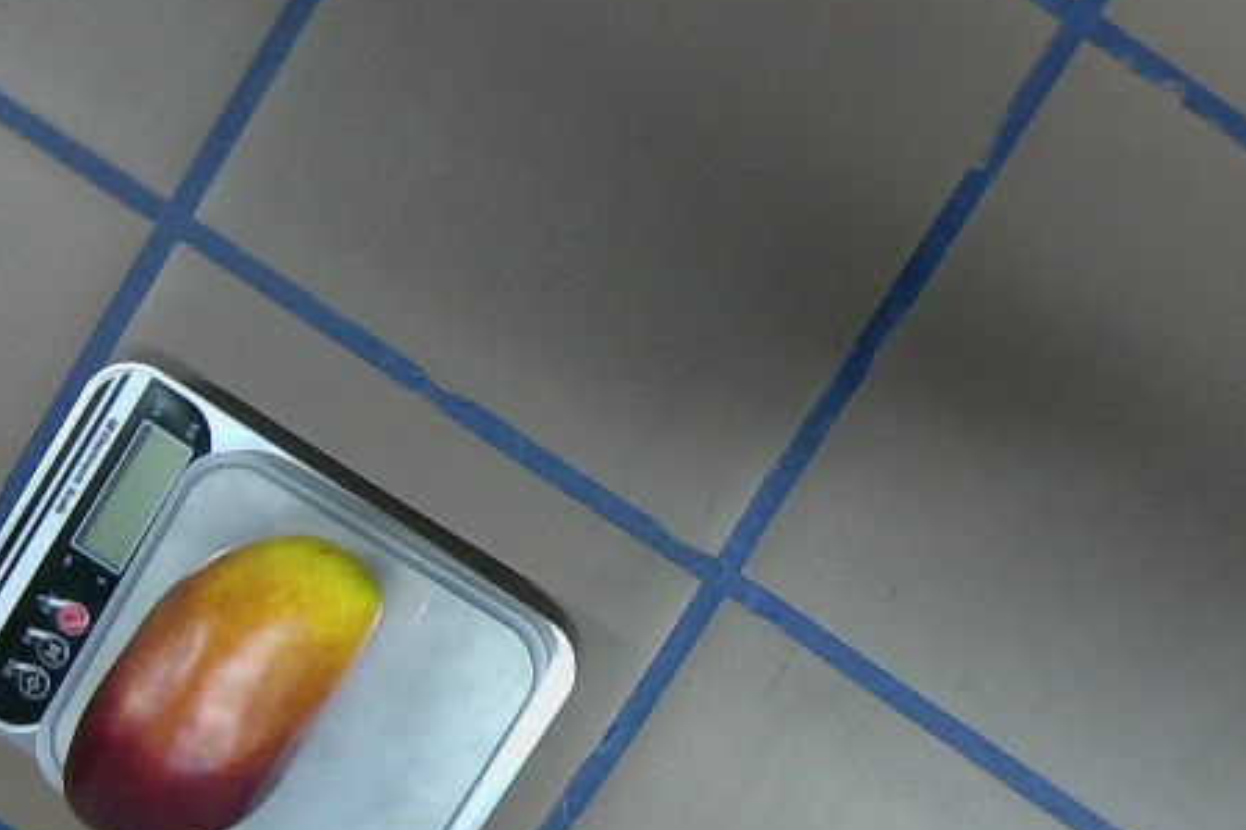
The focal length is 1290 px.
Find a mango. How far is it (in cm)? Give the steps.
Pixel: (195, 720)
Edges: (134, 634), (297, 740)
Size in the image = √((297 − 134)² + (740 − 634)²) = 194 px
Physical size ≈ 5.8 cm
Depth = focal length × physical size / size in the image = 1290 × 5.8 / 194 = 38.6 cm
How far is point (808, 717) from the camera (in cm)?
48.9
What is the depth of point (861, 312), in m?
0.474
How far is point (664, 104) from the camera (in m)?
0.468
